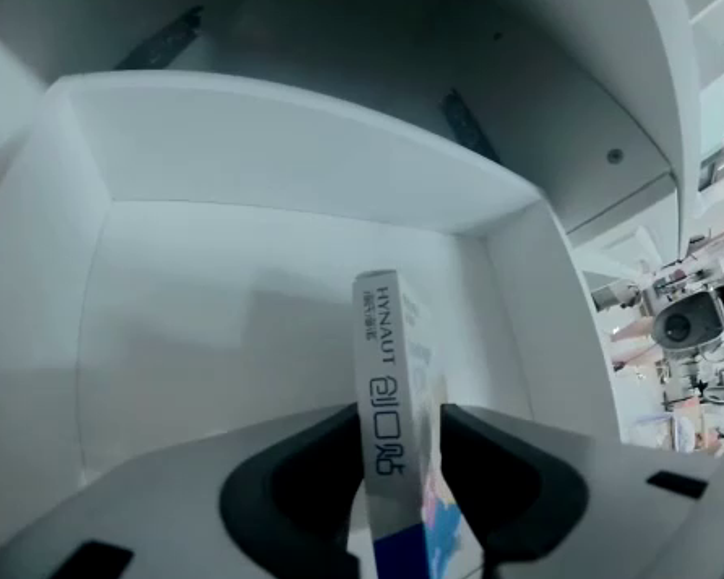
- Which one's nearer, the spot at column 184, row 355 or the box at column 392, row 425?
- the box at column 392, row 425
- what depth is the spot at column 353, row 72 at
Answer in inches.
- roughly 11.1 inches
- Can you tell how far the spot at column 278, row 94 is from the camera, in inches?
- roughly 3.7 inches
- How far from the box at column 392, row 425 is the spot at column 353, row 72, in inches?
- roughly 16.1 inches
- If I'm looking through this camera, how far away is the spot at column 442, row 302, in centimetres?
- roughly 18.9 centimetres
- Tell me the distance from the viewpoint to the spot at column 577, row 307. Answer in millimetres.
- roughly 147 millimetres
